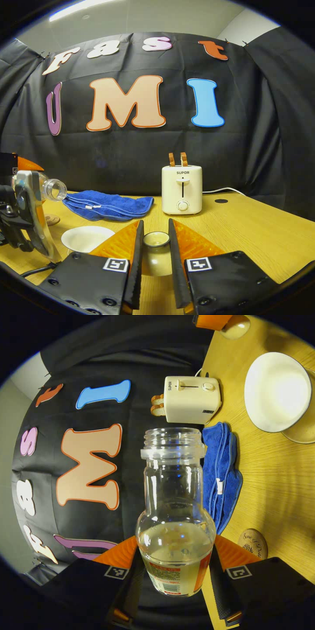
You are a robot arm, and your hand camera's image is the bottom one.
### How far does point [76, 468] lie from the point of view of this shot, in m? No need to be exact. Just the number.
0.50

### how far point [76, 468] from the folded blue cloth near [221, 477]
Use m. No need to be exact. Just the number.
0.52

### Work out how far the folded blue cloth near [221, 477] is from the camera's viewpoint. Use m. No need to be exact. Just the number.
0.26

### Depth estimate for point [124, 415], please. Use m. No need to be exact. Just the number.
0.50

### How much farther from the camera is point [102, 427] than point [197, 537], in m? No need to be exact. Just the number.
0.43

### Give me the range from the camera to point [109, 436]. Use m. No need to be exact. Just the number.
0.50

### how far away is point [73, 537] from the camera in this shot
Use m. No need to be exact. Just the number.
0.51

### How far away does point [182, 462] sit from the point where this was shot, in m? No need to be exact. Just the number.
0.08

